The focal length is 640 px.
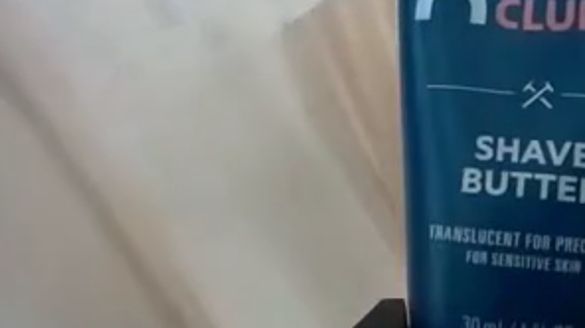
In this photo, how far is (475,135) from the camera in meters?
0.075

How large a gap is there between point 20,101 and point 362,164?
0.089m

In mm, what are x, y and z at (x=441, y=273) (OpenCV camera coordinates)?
(19, 14, 79)

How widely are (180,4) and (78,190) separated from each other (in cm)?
5.5

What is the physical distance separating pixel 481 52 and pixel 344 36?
0.085 m

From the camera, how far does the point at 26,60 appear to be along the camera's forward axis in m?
0.180

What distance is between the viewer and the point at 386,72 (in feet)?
0.507

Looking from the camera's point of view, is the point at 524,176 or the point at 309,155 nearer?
the point at 524,176

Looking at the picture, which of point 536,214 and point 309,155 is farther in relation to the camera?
point 309,155

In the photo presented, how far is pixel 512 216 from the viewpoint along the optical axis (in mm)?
74

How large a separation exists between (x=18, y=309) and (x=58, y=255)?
0.065ft

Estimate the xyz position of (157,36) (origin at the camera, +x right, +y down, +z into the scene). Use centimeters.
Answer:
(-3.2, -3.1, 17.0)

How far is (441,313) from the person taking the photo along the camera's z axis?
0.079 m

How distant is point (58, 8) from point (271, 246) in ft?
0.257

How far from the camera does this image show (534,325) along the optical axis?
2.95 inches

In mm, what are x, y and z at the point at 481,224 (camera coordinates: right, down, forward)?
(23, 7, 76)

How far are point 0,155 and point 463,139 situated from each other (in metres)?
0.145

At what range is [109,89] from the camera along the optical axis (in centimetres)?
17.5

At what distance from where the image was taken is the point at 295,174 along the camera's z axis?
0.536ft

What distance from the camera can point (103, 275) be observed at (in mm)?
181
